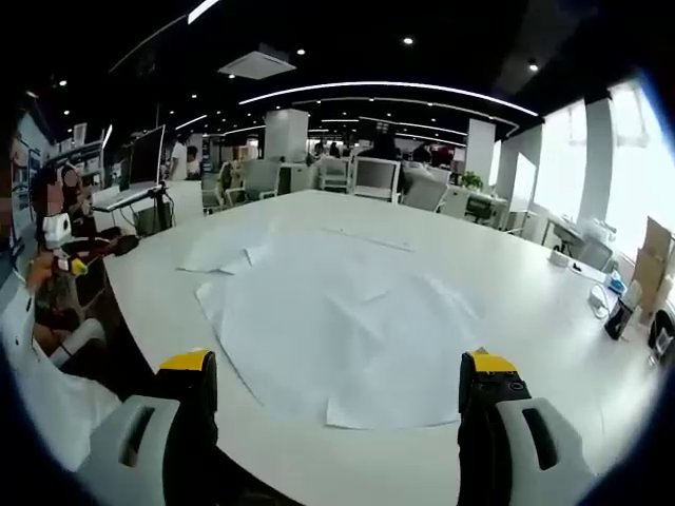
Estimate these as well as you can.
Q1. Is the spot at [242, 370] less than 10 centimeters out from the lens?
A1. nope

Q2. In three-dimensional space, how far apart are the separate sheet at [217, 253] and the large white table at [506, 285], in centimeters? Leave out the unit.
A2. 70

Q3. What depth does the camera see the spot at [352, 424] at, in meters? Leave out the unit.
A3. 0.17

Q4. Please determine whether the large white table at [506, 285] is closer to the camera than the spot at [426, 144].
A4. yep

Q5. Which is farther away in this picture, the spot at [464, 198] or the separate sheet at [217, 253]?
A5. spot at [464, 198]

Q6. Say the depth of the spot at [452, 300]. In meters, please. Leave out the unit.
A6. 0.36

